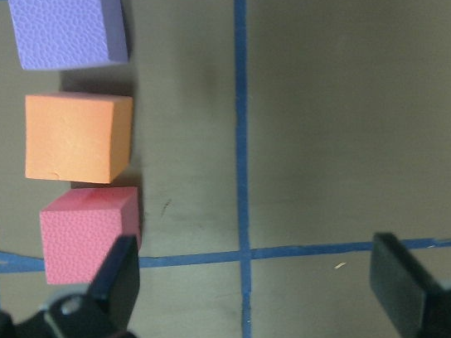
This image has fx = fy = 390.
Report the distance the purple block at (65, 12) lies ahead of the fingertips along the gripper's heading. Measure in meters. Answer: 0.113 m
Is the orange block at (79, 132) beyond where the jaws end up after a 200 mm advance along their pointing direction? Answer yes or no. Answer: no
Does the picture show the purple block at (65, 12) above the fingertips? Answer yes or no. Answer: yes
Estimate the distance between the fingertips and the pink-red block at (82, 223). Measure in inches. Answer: 7.0 in
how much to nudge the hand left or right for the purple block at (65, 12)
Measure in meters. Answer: 0.118 m left
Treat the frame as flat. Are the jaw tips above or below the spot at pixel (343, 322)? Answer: above
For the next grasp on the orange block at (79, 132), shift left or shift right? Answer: left
